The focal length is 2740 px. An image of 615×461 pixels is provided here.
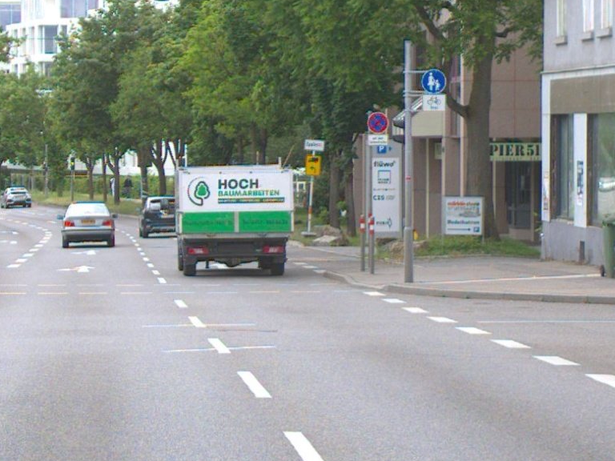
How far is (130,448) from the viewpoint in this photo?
16505 millimetres

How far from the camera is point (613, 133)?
171 feet

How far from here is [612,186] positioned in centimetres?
5216

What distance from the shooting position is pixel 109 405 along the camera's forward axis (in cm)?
1975

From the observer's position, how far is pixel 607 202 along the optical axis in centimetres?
5234

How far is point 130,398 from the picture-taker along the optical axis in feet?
68.4
